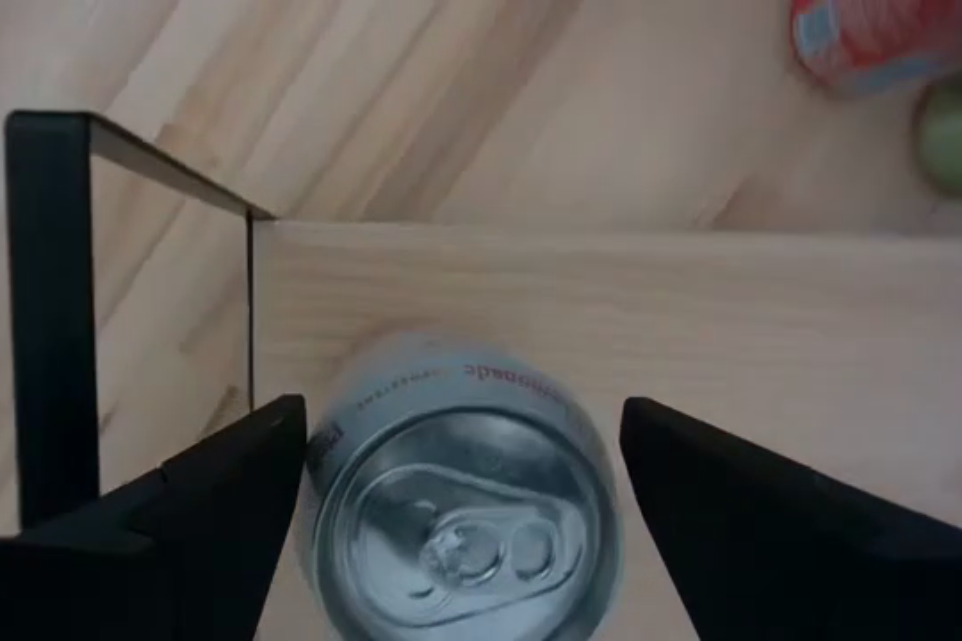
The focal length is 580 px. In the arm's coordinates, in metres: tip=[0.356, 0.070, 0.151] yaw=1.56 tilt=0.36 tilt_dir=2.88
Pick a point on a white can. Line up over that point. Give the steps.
White can: pixel (456, 524)
Where the gripper would land: (470, 426)
Gap right in the image ≈ -0.004 m
Gap up in the image ≈ -0.016 m
Image right, in the arm's axes = (cos(yaw), sin(yaw)) = (cos(1.56), sin(1.56)) = (0.011, 1.000)
Image up, in the arm's axes = (-sin(yaw), cos(yaw)) = (-1.000, 0.011)
Move = gap right × image right + gap up × image up = -0.004 × (0.011, 1.000) + (-0.016) × (-1.000, 0.011) = (0.016, -0.004) m
New position = tip + move = (0.356, 0.070) + (0.016, -0.004) = (0.372, 0.066) m
Distance to move = √(0.016² + (-0.004)²) = 0.016 m
Already lined up (within 0.02 m)? 0.016 < 0.02, so yes
